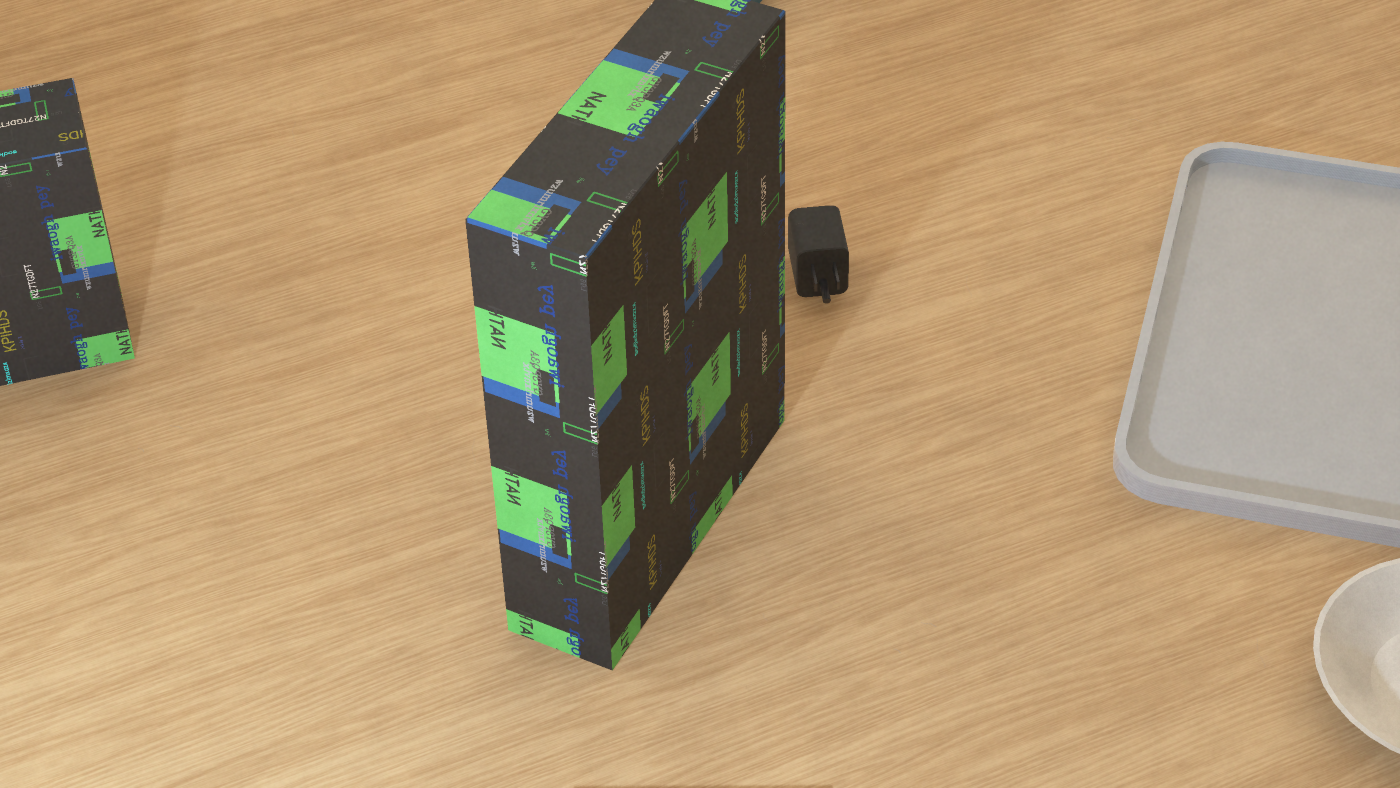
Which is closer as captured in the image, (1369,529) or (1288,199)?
(1369,529)

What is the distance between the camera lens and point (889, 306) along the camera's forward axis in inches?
62.97

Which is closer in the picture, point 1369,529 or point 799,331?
point 1369,529

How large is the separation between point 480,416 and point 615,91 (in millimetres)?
303

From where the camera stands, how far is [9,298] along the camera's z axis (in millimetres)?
1525

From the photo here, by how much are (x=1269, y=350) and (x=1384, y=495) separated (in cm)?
12.2

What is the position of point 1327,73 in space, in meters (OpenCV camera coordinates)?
(0.396, -0.202, 1.746)

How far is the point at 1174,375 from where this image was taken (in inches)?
61.00

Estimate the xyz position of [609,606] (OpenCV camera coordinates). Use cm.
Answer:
(-4.5, 10.6, 137.4)

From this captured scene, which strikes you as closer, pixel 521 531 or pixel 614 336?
pixel 614 336

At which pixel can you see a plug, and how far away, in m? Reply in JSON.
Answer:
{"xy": [818, 251], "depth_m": 1.582}

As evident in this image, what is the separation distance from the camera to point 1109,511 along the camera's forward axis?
1.480 meters

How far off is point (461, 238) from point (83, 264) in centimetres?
23.5

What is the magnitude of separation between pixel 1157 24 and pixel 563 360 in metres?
0.671

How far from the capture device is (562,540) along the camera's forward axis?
1.355 m

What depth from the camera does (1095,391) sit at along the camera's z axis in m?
1.546

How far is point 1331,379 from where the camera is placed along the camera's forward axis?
154.5 centimetres

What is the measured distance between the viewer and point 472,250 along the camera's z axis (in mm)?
1244
